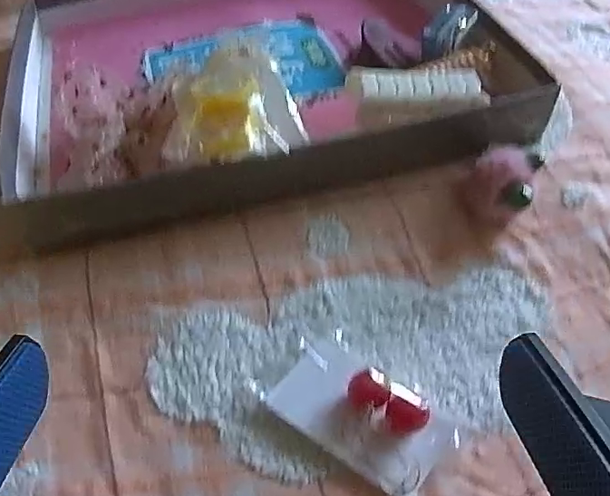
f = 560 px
Input: In this picture, how far from the camera is pixel x=483, y=207?
1. 12.4 centimeters 2. 27.3 centimeters 3. 60.0 centimeters 4. 5.6 centimeters
Output: 2
Input: What depth would a depth sensor at the camera report for pixel x=370, y=169?
1. 41.9 centimeters 2. 28.0 centimeters
Output: 2
Input: How far off is pixel x=305, y=324 from whoever took this picture?
1. 12.5 centimeters 2. 24.2 centimeters 3. 6.5 centimeters
Output: 2
Input: From this vantage point, how far off is pixel x=33, y=226?
1. 141.0 centimeters 2. 23.5 centimeters 3. 42.7 centimeters 4. 77.6 centimeters
Output: 2
Input: Is pixel x=389, y=266 in excess of 60 centimeters from the lens?
1. Yes 2. No
Output: 2
